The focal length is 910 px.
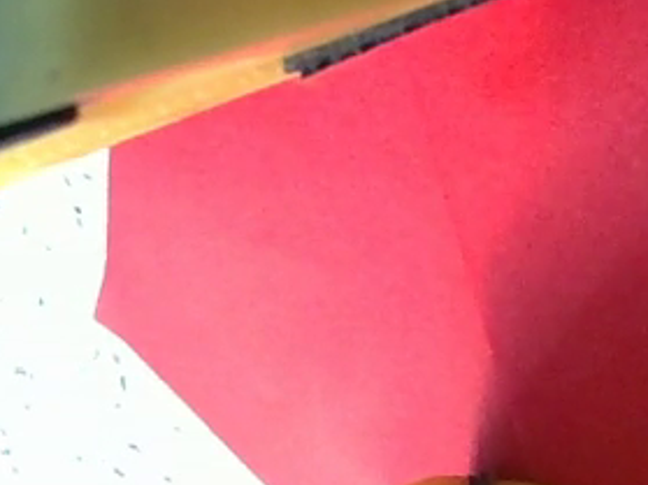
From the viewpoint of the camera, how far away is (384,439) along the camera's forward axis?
10.2 centimetres

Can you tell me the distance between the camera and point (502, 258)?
0.269 feet

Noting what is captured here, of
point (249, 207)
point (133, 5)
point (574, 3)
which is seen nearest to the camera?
point (133, 5)

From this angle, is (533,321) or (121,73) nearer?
(121,73)

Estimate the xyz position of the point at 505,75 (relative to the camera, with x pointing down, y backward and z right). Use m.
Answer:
(-0.014, -0.075, 0.015)

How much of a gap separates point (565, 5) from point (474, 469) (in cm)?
4.9

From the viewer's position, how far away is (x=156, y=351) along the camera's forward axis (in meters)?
0.131

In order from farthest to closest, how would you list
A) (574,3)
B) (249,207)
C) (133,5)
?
(249,207)
(574,3)
(133,5)

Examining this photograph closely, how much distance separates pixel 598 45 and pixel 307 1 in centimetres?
3.2

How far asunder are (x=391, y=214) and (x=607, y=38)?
3.0 cm

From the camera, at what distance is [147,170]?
0.118 meters

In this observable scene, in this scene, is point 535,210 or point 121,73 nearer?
point 121,73

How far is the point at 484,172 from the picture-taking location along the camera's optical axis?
0.263ft

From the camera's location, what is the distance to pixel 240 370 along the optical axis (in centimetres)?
11.8

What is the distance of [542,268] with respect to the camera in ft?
0.259

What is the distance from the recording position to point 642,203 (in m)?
0.070

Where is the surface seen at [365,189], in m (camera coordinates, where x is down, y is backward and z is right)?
(-0.005, -0.092, 0.004)

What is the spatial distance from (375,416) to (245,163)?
32mm

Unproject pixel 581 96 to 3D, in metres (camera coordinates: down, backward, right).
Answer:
(-0.012, -0.071, 0.021)

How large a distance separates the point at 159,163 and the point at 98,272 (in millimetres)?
26

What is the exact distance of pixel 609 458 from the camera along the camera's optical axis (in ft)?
0.264

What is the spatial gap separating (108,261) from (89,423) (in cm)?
3.4
